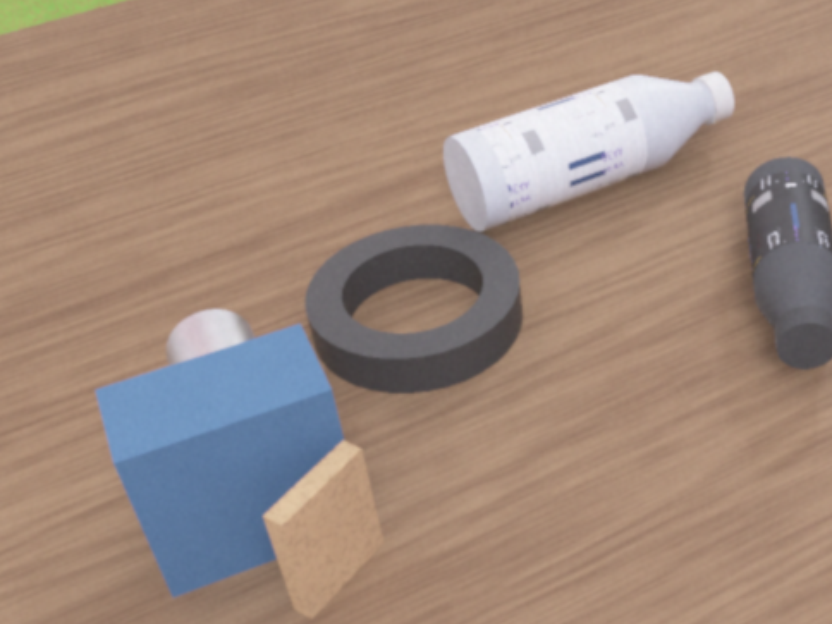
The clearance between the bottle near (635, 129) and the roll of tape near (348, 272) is 16 mm.
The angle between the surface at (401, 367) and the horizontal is 88°.
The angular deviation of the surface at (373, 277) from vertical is 0°.
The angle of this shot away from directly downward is 52°.
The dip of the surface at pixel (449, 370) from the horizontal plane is 90°.
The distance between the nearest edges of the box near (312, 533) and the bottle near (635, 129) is 219 mm.
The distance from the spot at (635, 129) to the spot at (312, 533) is 335 mm.
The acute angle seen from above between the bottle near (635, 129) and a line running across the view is 24°.
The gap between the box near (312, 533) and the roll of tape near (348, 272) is 93 mm.
